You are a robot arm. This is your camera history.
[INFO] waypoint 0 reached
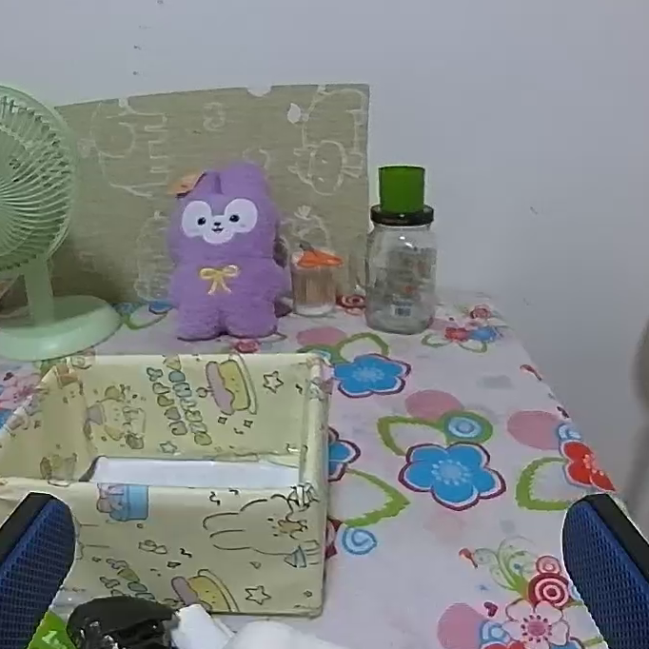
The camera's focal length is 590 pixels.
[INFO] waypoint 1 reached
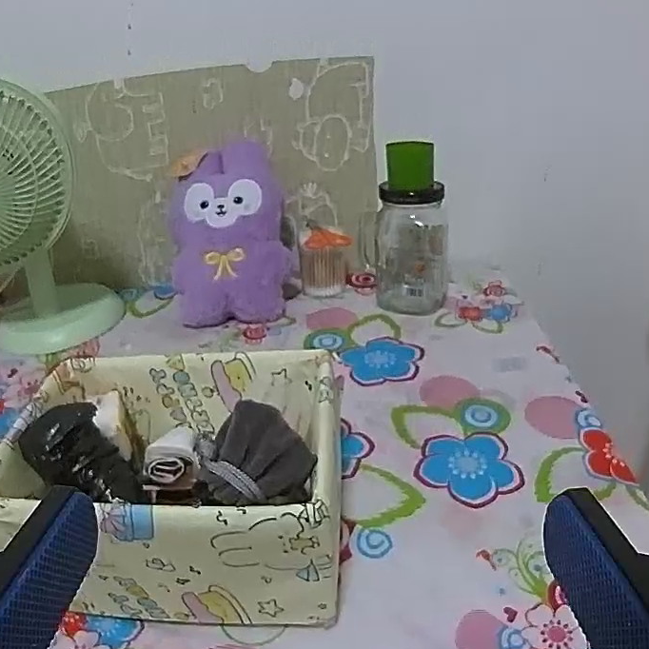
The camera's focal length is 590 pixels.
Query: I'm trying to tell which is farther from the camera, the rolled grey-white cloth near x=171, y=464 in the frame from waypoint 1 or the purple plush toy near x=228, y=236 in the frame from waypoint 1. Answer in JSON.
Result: {"answer": "purple plush toy"}
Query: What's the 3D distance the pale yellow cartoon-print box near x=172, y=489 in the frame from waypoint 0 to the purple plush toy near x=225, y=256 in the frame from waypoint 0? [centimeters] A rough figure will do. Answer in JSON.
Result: {"answer_cm": 42}
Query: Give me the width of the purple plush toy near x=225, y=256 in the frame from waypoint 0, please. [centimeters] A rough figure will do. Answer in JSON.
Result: {"answer_cm": 13}
